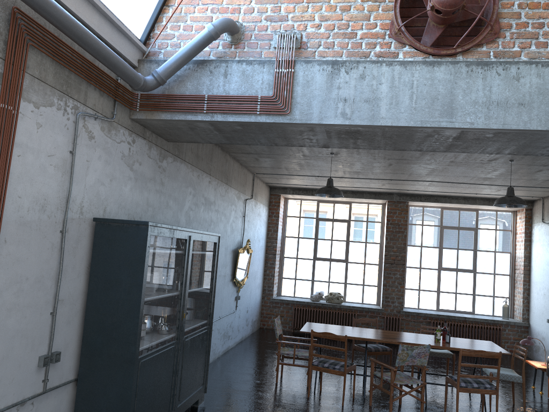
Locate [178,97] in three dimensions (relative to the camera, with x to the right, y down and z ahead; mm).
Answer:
(-1027, -1159, 5074)

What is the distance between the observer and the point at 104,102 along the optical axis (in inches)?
184

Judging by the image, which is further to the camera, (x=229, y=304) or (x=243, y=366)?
(x=229, y=304)

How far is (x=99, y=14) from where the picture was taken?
175 inches

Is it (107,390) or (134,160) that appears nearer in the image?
(107,390)

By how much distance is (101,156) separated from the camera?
4667 mm

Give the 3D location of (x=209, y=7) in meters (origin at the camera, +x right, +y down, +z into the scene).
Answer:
(-0.72, -2.20, 5.26)

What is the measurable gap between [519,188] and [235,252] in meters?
6.38

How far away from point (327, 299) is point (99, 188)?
9.27 metres

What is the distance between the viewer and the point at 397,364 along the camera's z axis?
6408 mm

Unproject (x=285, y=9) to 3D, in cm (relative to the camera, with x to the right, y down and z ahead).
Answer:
(12, -211, 511)

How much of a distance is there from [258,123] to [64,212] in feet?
6.79

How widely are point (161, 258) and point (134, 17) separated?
256 centimetres

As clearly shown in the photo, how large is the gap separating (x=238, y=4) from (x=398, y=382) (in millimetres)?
5213

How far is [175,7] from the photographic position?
17.5 feet

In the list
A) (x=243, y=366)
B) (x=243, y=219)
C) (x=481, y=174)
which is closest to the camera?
(x=243, y=366)

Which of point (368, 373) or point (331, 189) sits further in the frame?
point (368, 373)

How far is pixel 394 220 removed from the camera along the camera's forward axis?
12711mm

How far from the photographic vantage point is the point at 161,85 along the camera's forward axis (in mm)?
4992

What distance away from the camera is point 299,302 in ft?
42.1

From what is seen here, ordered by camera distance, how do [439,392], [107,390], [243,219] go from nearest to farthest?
[107,390] < [439,392] < [243,219]

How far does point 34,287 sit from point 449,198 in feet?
35.6

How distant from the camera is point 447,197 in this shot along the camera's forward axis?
12446 millimetres
